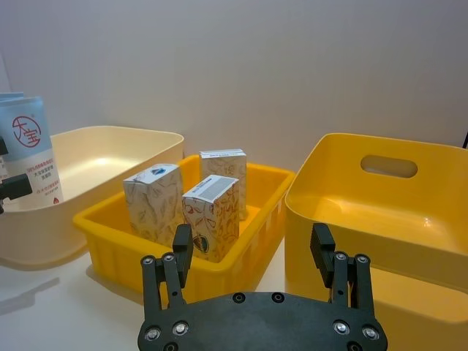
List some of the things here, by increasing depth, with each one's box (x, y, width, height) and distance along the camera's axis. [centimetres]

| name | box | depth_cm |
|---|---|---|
| small patterned box | [182, 175, 57, 88] | 26.3 |
| yellow storage bin | [74, 156, 220, 146] | 27.6 |
| small patterned box | [124, 164, 60, 83] | 30.3 |
| small patterned box | [200, 149, 47, 71] | 38.5 |
| yellow storage bin | [285, 134, 183, 216] | 44.4 |
| cream plastic bin | [0, 127, 184, 141] | 62.4 |

